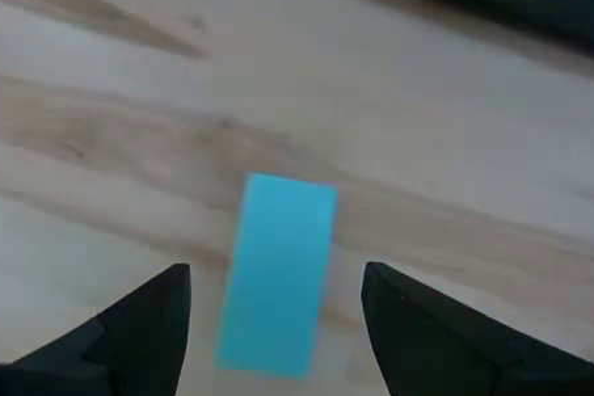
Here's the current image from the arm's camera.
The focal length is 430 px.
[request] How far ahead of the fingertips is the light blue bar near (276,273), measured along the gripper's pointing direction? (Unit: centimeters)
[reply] approximately 2.3 centimeters
